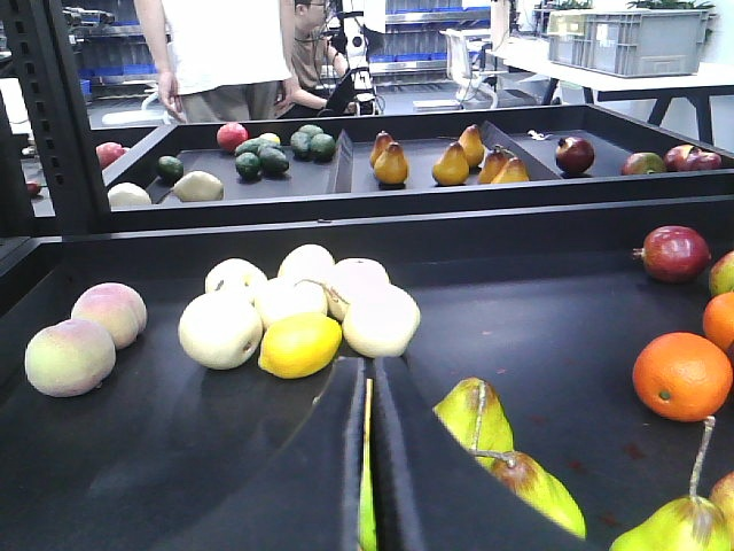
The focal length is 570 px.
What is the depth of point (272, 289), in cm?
65.3
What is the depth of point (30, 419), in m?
0.559
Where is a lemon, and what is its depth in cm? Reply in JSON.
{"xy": [299, 344], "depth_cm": 57.8}
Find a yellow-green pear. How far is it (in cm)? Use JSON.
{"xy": [473, 412], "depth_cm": 42.7}
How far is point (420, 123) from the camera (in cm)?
160.5
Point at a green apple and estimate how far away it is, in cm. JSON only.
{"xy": [220, 326], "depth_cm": 59.0}
